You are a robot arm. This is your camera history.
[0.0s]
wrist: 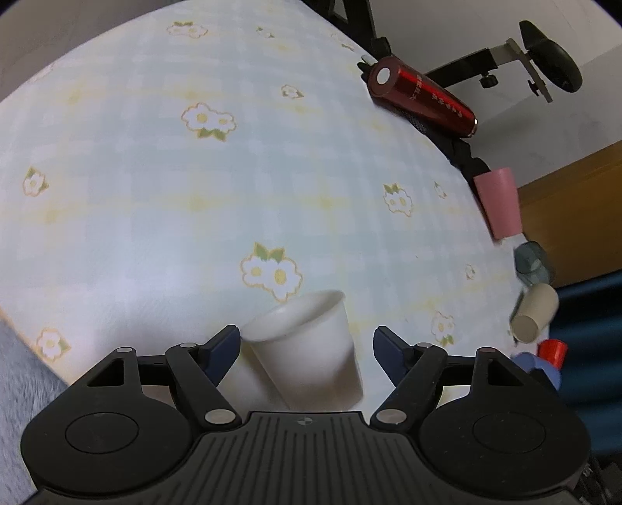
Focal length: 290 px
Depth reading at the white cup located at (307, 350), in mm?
122
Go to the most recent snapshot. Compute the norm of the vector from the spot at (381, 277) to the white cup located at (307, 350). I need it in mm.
154
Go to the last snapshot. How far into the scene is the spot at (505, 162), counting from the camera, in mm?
647
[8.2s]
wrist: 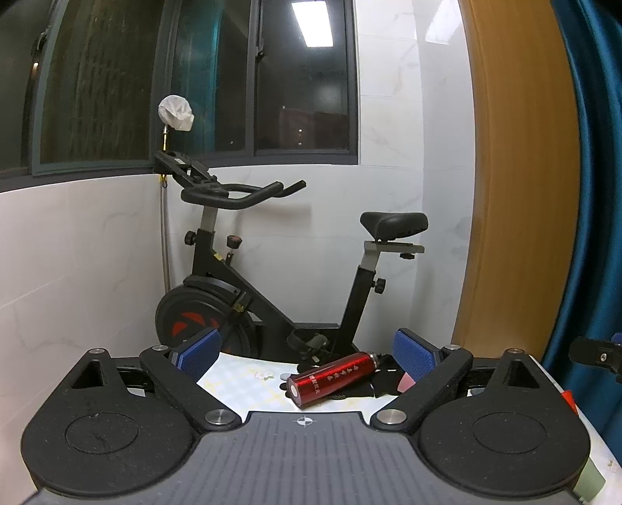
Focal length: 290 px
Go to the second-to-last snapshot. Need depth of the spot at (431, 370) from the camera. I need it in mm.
81
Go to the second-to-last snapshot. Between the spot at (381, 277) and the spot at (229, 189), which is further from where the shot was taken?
spot at (381, 277)
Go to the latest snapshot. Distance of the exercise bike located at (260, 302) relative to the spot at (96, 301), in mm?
629
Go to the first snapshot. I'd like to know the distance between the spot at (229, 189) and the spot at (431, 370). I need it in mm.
181
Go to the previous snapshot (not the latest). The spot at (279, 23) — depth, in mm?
296
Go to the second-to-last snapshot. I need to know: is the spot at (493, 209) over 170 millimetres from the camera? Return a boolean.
True
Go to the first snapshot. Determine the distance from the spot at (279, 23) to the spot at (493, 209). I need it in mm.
419
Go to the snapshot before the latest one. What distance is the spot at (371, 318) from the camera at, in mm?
242
